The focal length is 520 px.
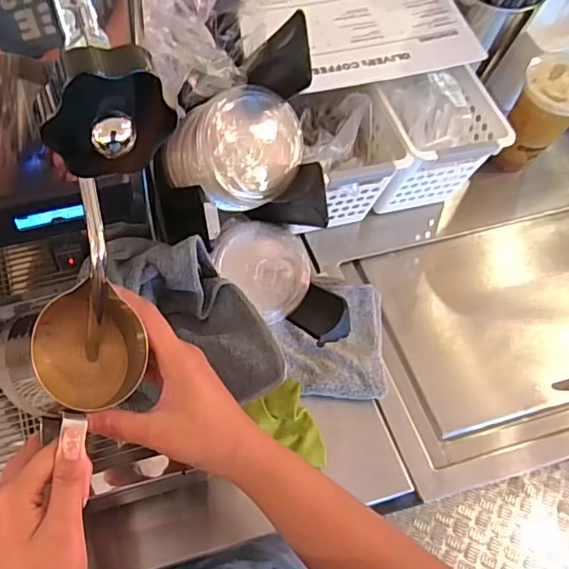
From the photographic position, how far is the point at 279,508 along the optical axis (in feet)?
1.053

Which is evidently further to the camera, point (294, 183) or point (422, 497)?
point (422, 497)

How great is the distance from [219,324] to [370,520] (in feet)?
0.601

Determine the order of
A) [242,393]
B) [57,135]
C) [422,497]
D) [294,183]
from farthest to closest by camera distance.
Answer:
[422,497], [294,183], [242,393], [57,135]

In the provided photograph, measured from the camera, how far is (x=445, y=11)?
2.332 ft

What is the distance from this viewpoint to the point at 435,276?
1034 mm

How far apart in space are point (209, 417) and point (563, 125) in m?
0.612

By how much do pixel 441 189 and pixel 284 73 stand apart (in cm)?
36.6

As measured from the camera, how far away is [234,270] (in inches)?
20.30

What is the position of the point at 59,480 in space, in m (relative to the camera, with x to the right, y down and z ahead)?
(-0.133, 0.116, 0.274)

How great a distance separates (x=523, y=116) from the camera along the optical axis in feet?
2.441

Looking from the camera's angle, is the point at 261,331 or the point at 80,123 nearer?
the point at 80,123

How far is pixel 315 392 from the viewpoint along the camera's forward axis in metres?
0.589

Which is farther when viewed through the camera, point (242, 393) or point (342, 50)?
point (342, 50)

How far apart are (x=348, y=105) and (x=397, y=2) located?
0.143 meters

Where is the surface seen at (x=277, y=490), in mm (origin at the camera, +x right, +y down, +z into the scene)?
(-7, 131, 320)

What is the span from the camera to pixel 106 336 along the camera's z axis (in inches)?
14.41

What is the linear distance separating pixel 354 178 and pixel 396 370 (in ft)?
0.743

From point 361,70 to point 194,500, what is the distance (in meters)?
0.537

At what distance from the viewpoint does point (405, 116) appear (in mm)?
679

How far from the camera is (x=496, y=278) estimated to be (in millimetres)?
950

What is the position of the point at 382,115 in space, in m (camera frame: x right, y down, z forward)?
(0.104, -0.192, 0.669)

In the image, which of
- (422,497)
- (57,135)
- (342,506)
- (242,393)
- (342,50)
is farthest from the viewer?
(342,50)
